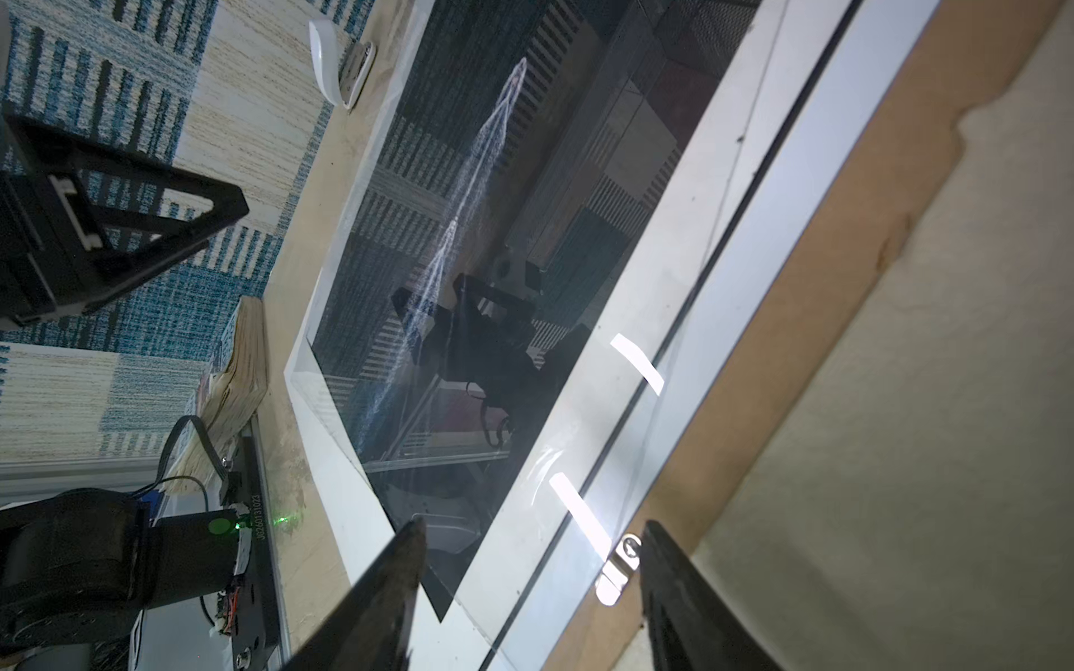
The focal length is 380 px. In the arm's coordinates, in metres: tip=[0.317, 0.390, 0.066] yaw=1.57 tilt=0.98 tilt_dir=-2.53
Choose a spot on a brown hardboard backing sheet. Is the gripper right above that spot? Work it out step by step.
Brown hardboard backing sheet: pixel (979, 40)
Spot straight below the gripper: (610, 521)
Gap right in the image ~ 0.106 m
Gap up in the image ~ 0.106 m
Image right, in the arm's axes = (cos(yaw), sin(yaw)) = (cos(1.57), sin(1.57)) = (0.001, 1.000)
Image up, in the arm's axes = (-sin(yaw), cos(yaw)) = (-1.000, 0.001)
Move = gap right * image right + gap up * image up = 0.106 * (0.001, 1.000) + 0.106 * (-1.000, 0.001) = (-0.106, 0.106) m
Goal = tip + move = (0.317, 0.390) + (-0.106, 0.106) = (0.211, 0.496) m
Length of the move = sqrt((-0.106)**2 + 0.106**2) = 0.150 m
Lined up (within 0.02 m)? 0.150 >= 0.02, so no
